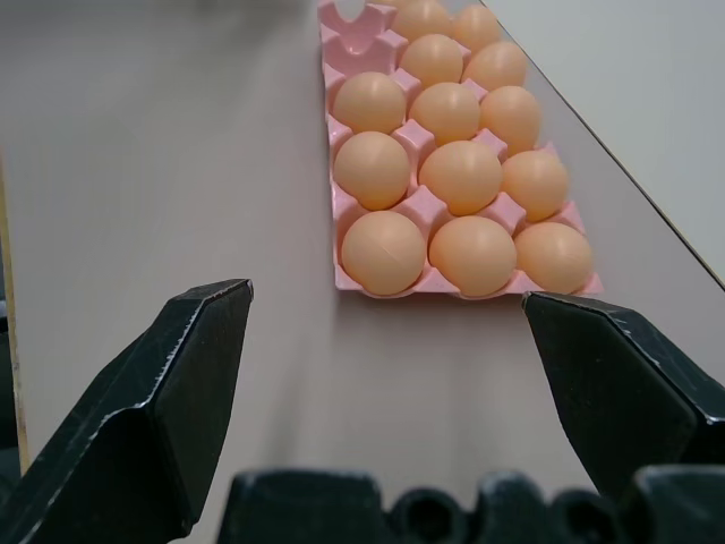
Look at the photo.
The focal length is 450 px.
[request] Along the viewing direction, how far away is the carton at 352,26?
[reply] Approximately 320 millimetres.
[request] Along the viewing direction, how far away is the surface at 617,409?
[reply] Approximately 71 millimetres.
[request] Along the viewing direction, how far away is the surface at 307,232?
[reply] Approximately 243 millimetres.
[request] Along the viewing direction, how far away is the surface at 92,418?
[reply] Approximately 54 millimetres.
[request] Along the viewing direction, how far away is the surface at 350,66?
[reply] Approximately 298 millimetres.
